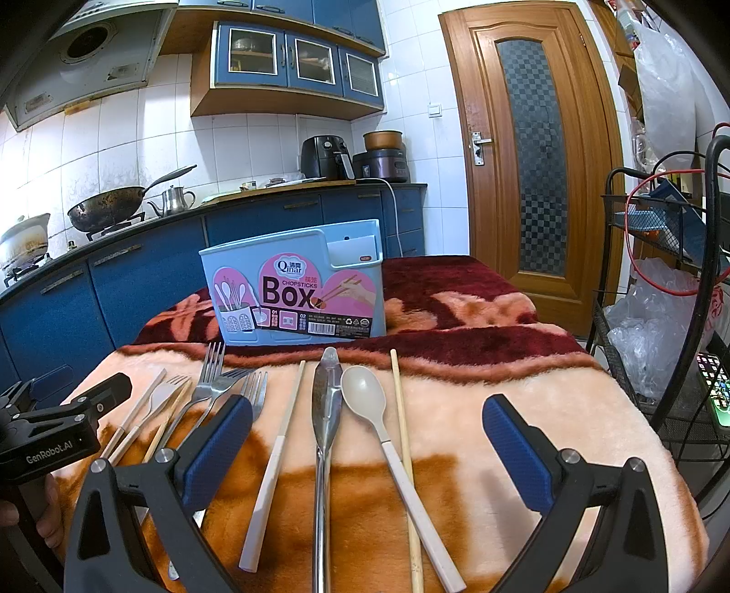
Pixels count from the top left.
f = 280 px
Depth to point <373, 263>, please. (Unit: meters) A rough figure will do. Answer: 0.25
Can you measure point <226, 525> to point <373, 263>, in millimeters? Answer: 228
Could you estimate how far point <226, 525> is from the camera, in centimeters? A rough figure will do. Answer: 10
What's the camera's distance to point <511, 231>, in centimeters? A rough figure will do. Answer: 122
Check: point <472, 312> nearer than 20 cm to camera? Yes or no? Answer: No.
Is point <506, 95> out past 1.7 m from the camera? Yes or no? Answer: No.
